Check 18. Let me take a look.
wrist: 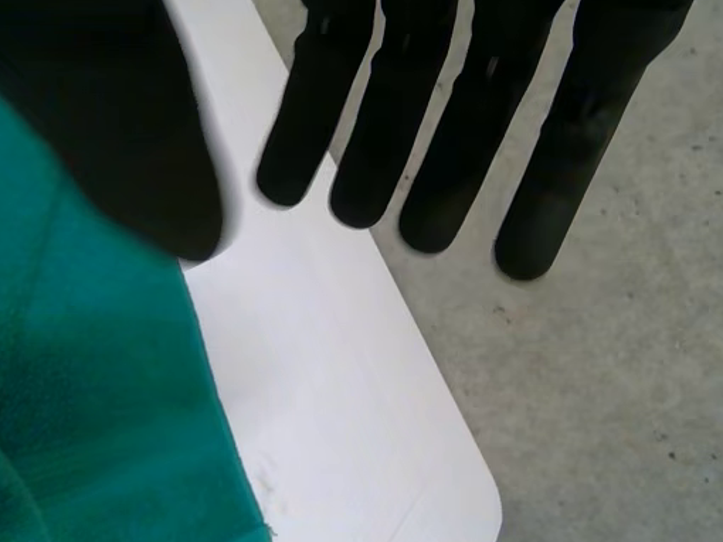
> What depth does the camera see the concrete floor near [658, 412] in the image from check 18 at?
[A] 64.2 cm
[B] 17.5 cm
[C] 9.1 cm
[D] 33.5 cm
A
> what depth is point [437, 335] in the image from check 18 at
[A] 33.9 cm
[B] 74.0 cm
B
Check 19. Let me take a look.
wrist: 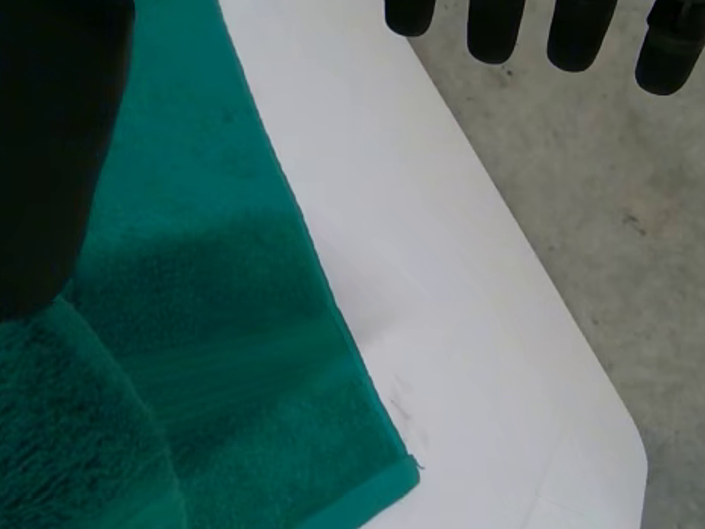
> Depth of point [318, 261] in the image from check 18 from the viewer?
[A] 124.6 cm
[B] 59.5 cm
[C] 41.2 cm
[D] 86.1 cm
B
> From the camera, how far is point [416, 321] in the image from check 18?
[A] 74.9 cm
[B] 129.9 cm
A
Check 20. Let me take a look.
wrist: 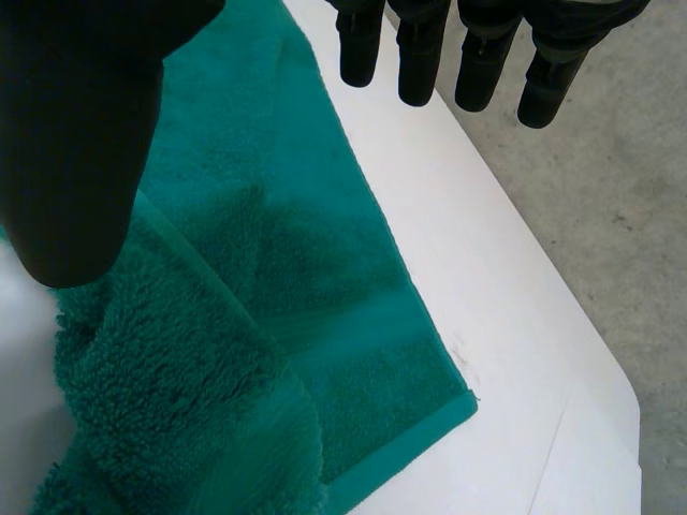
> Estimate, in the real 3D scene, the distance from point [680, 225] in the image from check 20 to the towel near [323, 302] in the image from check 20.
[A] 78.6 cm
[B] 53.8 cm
B
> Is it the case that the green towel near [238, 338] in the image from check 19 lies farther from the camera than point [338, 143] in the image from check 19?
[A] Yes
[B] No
B
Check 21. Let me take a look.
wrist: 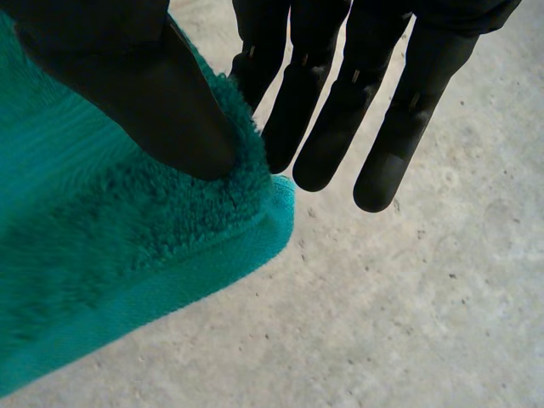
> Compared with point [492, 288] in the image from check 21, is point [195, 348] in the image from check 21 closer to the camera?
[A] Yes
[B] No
A
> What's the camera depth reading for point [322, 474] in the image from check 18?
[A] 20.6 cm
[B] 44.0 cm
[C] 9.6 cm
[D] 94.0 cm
B
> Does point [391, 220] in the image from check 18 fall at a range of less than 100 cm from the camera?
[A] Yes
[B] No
A
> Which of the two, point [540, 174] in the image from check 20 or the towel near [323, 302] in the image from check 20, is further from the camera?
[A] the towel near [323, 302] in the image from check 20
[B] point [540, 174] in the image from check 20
B
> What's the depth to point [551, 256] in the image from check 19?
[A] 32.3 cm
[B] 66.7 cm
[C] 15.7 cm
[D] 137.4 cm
B
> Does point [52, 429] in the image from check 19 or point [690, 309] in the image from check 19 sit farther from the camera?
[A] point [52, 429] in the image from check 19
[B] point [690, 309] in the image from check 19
B
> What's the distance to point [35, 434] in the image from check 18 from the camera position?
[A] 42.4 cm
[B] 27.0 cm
B
